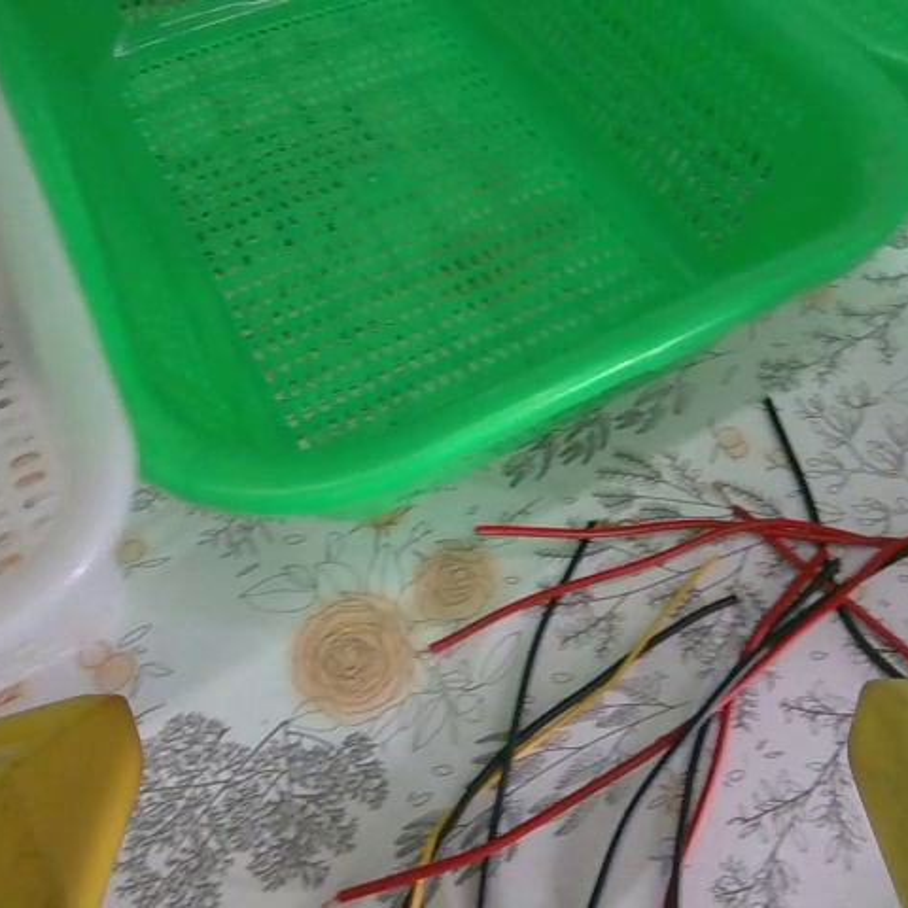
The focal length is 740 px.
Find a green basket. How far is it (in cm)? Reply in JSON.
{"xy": [379, 235], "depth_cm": 32.8}
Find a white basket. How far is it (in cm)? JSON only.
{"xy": [0, 449], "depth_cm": 27.2}
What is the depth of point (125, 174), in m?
0.328
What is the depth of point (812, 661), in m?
0.245
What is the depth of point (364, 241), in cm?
32.7
